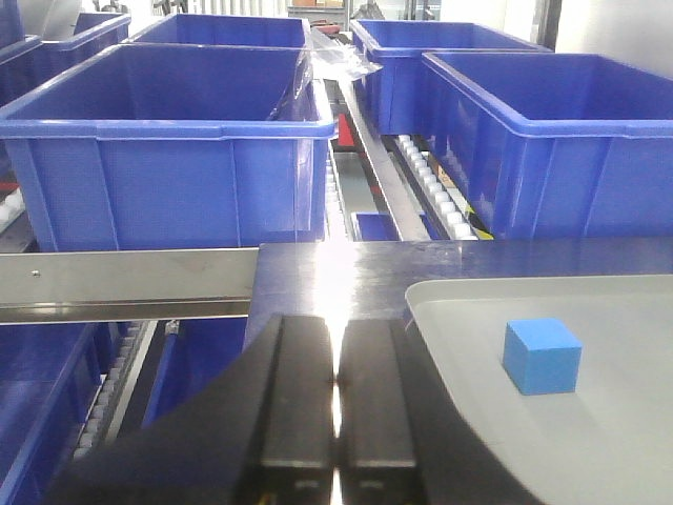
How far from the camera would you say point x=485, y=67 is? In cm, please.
92.1 cm
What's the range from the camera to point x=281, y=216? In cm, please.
57.0 cm
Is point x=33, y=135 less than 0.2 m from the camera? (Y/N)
N
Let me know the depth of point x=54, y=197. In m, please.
0.543 m
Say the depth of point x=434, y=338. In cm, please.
38.9 cm
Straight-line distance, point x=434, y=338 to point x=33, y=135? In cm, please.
41.5 cm
